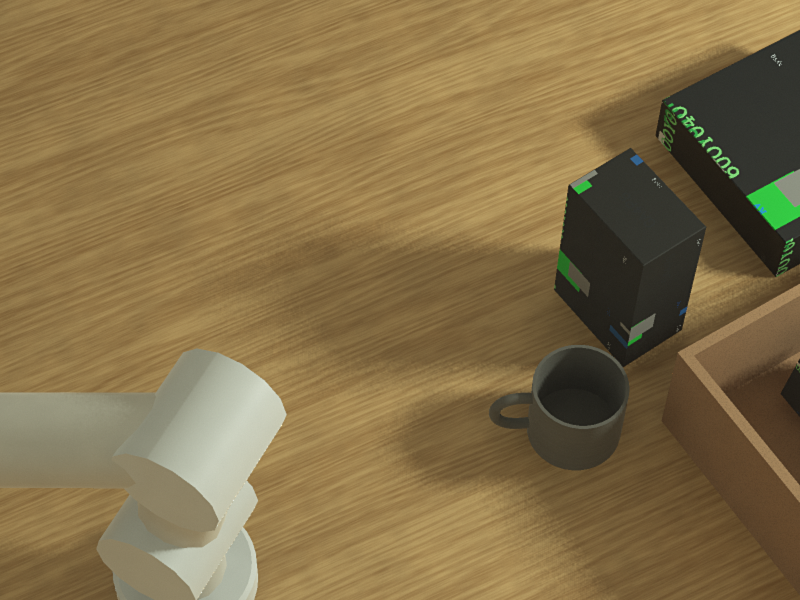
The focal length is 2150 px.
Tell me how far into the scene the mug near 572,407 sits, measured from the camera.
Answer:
That's 6 ft.
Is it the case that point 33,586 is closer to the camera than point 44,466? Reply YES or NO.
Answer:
NO
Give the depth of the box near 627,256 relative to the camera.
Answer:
The depth is 6 ft.
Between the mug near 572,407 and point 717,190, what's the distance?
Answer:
Roughly 1 ft.
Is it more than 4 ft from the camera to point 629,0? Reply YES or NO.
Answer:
YES
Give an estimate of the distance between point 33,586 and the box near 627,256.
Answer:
Estimated: 2 ft.
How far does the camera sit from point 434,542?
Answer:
The depth is 6 ft.
